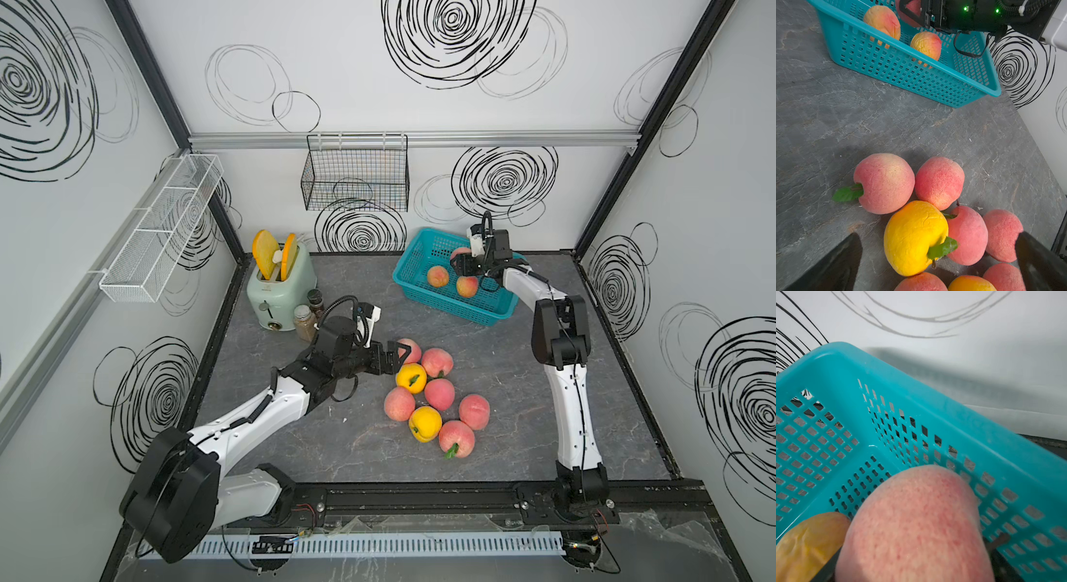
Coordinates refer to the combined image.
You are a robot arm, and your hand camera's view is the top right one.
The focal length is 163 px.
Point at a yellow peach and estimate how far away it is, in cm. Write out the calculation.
Position in the image: (916, 236)
Edge pixels: (887, 223), (929, 247)
Size in the image = √((929 - 887)² + (247 - 223)²) = 48 px
True size ≈ 5.5 cm
Distance = focal length × true size / size in the image = 163 × 5.5 / 48 = 18.7 cm
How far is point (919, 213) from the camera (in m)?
0.20
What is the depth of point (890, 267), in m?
0.21
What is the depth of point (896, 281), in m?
0.21
